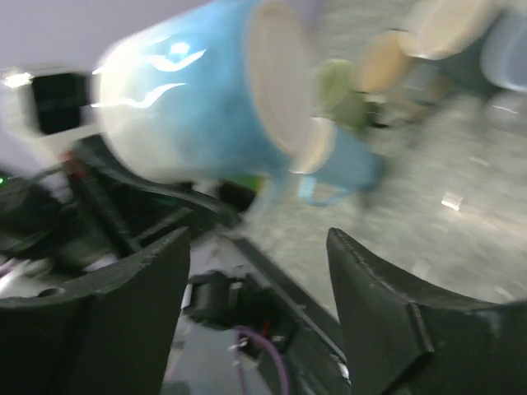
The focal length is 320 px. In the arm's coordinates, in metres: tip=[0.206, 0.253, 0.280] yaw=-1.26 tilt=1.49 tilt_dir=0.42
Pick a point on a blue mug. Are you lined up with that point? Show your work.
Blue mug: at (342, 164)
Spot straight below the gripper: (523, 311)
Error right in the picture ≈ -0.112 m
Error up in the picture ≈ 0.200 m
Picture right, in the arm's axes = (cos(yaw), sin(yaw)) = (cos(-1.26), sin(-1.26)) = (0.306, -0.952)
Picture up, in the arm's axes = (-sin(yaw), cos(yaw)) = (0.952, 0.306)
Move = error right × picture right + error up × picture up = -0.112 × (0.306, -0.952) + 0.200 × (0.952, 0.306) = (0.156, 0.168) m
New position = tip + move = (0.206, 0.253) + (0.156, 0.168) = (0.362, 0.421) m
Distance to move = √(0.156² + 0.168²) = 0.229 m
Lined up (within 0.02 m)? 0.229 ≥ 0.02, so no
